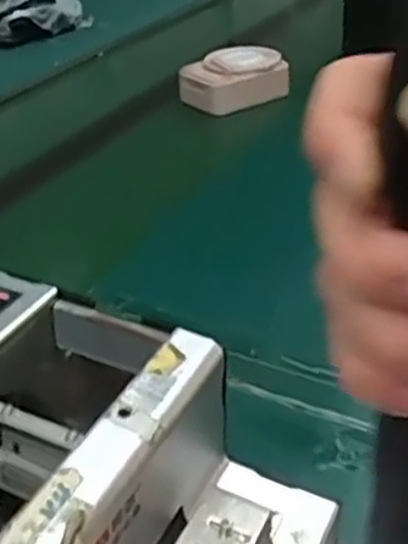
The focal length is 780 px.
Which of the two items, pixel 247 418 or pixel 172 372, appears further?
pixel 247 418

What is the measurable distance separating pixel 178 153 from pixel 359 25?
1.090 feet

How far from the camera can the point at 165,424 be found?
294 millimetres

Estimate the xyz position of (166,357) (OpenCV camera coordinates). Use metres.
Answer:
(-0.015, 0.034, 0.320)

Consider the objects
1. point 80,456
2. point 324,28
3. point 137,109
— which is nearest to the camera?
point 80,456

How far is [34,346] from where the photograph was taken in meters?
0.37

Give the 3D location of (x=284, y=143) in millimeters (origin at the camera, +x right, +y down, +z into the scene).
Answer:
(106, -170, 1015)

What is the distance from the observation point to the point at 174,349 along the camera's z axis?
1.061 feet

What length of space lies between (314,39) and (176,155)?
408 millimetres

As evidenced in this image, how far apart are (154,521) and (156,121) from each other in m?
0.70

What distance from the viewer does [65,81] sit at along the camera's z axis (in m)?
1.17

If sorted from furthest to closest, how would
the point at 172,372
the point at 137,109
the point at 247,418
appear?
the point at 137,109 → the point at 247,418 → the point at 172,372

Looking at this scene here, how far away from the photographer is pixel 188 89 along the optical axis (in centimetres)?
98.4

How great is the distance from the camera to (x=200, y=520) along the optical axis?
1.017 ft

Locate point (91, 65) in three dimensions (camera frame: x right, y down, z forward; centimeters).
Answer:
(-17.7, -32.2, 119.1)

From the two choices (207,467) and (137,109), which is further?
(137,109)

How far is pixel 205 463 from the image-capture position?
358 millimetres

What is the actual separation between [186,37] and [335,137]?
1.19 meters

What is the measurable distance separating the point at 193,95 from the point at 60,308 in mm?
657

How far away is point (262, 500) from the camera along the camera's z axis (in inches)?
13.67

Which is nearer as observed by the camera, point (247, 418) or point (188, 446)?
point (188, 446)

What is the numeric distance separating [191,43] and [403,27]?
409mm

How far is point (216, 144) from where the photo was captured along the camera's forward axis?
3.261 feet
